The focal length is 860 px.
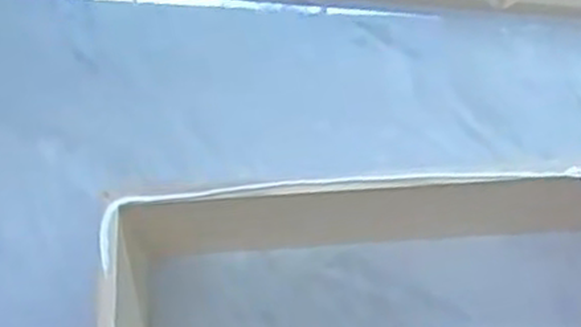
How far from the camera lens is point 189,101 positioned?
18.40 inches

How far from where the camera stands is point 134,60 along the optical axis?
19.00 inches

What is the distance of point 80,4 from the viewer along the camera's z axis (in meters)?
0.501

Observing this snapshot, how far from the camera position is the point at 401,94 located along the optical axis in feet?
1.505

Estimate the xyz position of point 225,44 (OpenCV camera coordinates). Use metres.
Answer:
(-0.036, -0.067, 0.481)

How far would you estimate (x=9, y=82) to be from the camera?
1.579ft

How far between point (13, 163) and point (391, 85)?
20.3cm

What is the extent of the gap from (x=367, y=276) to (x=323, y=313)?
27 mm

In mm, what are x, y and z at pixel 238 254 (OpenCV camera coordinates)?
(-25, 44, 421)

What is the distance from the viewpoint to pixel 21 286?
1.403ft

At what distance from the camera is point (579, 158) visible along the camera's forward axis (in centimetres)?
42.9

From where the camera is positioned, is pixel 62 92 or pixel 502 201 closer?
pixel 502 201

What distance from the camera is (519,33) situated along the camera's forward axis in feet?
1.521

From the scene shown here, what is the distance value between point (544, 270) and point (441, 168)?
0.238 ft

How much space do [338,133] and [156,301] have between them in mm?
125

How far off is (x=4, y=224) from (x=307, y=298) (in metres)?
0.160

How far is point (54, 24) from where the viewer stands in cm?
49.5

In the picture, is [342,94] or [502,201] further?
[342,94]

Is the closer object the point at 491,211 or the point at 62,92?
the point at 491,211

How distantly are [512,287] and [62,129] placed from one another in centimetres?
24.7

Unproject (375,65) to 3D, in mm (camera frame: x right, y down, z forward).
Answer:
(46, -54, 468)
